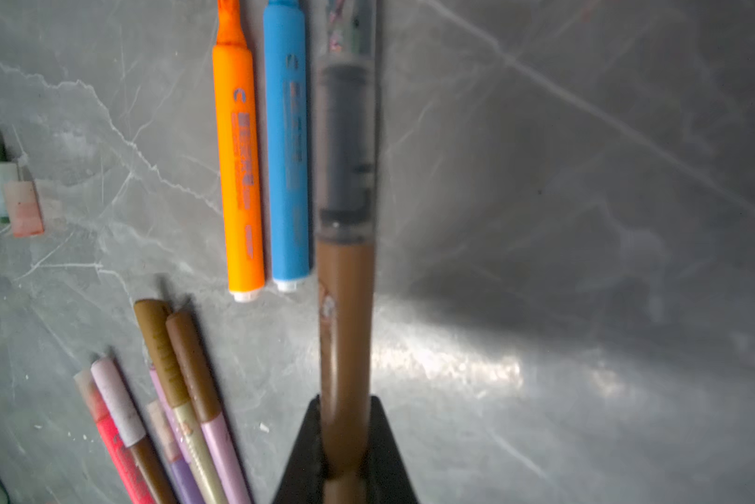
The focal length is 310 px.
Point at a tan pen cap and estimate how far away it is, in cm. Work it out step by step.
Pixel: (179, 324)
Opposite edges: (175, 312), (212, 419)
Size in the image = √((212 − 175)² + (419 − 312)²) = 113 px
True size ≈ 5.9 cm
Distance from the camera = focal length × true size ÷ size in the image = 310 × 5.9 ÷ 113 = 16.2 cm
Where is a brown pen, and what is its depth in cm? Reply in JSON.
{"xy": [108, 378], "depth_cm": 21.5}
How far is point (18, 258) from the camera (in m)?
0.257
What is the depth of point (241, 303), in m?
0.160
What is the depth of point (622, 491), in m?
0.103
